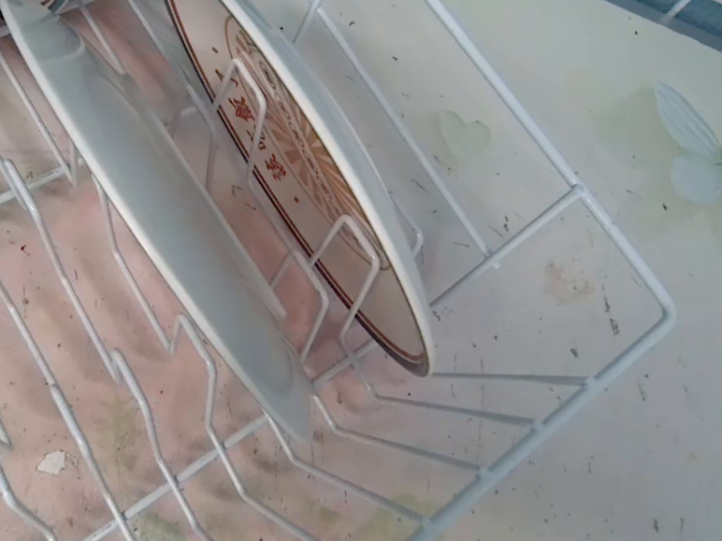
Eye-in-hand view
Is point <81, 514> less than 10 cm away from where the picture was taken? No.
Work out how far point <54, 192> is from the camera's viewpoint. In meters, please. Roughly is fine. 0.31 m.
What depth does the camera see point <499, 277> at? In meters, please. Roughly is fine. 0.38 m.
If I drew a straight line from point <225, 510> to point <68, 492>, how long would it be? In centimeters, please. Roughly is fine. 7 cm.
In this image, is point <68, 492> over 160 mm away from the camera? Yes.
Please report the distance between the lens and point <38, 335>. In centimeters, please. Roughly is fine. 28 cm.
